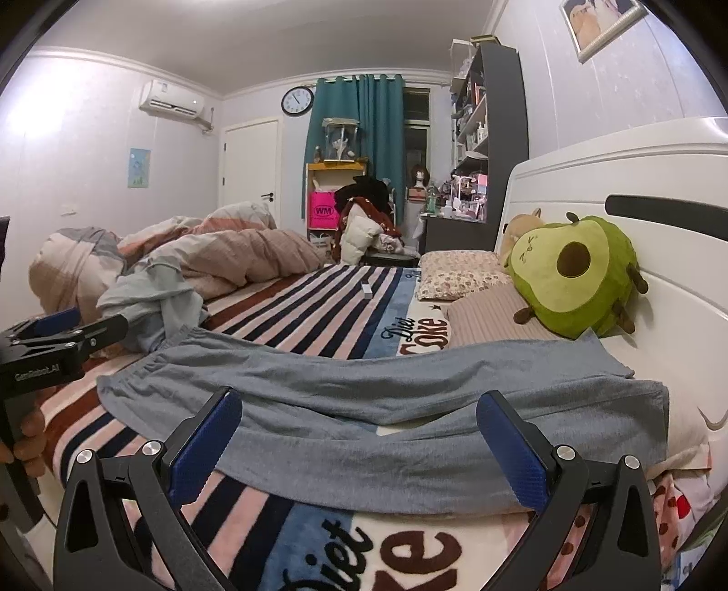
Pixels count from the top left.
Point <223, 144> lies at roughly 302.0 cm from the camera.
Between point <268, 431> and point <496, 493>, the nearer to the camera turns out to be point <496, 493>.
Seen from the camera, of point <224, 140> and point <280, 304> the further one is point <224, 140>.
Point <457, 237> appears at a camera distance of 143.6 cm.
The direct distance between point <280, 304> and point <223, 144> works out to 347.1 cm.
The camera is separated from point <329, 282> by 114.4 cm.
